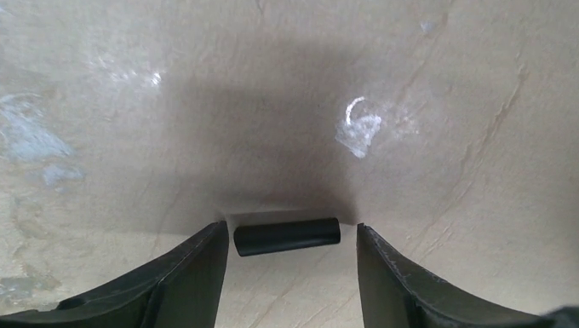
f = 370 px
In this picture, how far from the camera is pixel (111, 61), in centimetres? Around 11.3 centimetres.
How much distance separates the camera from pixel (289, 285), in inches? Depth: 6.8 inches.
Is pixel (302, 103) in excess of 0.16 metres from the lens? No.
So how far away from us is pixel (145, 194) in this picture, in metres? It's about 0.139 metres away.
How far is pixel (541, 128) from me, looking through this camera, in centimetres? Approximately 13.7 centimetres.
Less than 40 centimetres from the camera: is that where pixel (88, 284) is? Yes.
